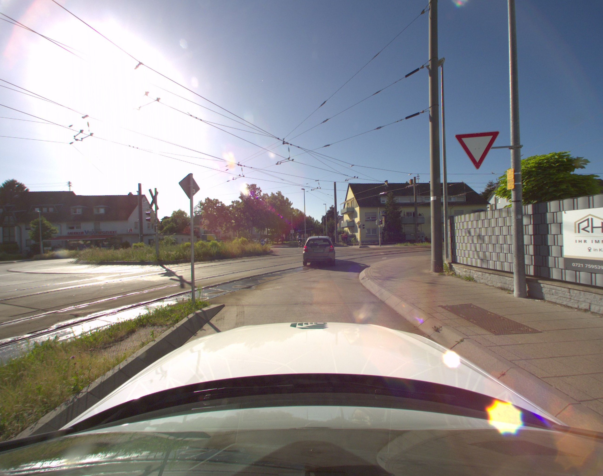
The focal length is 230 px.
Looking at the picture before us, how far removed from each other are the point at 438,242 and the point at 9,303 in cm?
1216

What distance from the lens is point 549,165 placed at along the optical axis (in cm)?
590

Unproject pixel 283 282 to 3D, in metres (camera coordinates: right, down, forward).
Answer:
(-0.73, 1.54, 7.63)

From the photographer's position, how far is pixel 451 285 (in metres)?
5.69

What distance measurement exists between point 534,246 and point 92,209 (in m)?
55.3

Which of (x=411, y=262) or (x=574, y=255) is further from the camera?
(x=411, y=262)

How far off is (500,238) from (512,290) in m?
1.17

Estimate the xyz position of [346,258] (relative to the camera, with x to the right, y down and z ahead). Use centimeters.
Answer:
(266, 139, 1466)

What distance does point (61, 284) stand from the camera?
807 centimetres

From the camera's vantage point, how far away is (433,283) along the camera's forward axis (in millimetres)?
6015

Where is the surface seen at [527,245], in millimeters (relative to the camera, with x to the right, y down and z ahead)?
(4498, 185, 4583)

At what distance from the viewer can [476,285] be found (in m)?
5.47

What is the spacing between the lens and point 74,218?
128ft

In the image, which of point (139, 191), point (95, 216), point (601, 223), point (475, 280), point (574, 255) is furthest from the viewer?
point (95, 216)

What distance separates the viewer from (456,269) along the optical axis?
21.9ft

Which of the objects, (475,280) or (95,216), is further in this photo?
(95,216)

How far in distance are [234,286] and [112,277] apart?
20.3 feet

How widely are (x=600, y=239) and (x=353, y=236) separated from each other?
39.4 meters

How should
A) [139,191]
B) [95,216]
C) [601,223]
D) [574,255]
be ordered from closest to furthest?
[601,223] → [574,255] → [139,191] → [95,216]

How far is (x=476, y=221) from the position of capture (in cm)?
591

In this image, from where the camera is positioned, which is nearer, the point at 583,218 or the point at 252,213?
the point at 583,218

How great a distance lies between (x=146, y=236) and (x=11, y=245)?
17.8m

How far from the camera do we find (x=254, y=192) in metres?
50.0
